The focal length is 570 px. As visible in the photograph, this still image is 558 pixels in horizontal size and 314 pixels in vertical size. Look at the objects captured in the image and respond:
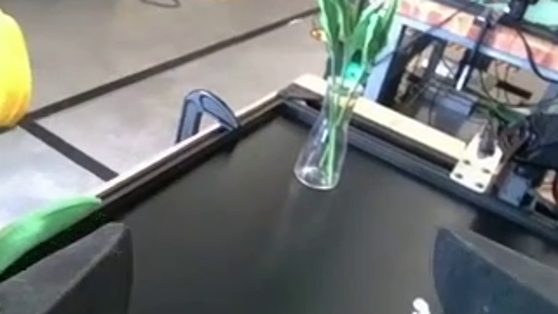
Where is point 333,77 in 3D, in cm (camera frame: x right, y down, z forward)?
(6.5, -9.6, 69.1)

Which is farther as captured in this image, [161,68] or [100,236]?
[161,68]

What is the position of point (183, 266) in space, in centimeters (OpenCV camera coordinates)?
(-9.8, 11.2, 57.4)

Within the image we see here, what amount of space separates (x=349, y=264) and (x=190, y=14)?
3369 mm

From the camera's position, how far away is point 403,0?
6.111 ft

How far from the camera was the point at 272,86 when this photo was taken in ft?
10.214

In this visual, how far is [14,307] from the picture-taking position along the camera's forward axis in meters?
0.067

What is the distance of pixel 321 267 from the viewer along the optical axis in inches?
24.52

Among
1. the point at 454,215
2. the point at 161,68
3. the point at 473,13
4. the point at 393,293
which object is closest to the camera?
the point at 393,293

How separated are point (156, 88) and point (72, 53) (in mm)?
530

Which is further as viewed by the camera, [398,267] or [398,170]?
[398,170]

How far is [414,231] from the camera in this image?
28.47 inches

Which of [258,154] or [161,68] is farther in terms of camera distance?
[161,68]

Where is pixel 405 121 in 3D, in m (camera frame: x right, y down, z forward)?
(0.216, -0.062, 0.992)

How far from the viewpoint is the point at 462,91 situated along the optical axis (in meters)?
2.707

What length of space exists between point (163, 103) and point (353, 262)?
2166 millimetres

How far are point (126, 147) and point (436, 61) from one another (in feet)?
5.081

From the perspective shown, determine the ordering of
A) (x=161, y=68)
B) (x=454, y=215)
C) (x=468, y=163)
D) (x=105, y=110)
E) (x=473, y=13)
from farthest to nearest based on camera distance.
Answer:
(x=161, y=68)
(x=105, y=110)
(x=473, y=13)
(x=468, y=163)
(x=454, y=215)

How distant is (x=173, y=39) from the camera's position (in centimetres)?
335.0

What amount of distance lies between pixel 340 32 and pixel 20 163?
1.726 metres

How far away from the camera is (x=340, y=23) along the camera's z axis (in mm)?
638

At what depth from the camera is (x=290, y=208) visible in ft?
2.302

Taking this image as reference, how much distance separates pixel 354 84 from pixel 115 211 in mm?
316
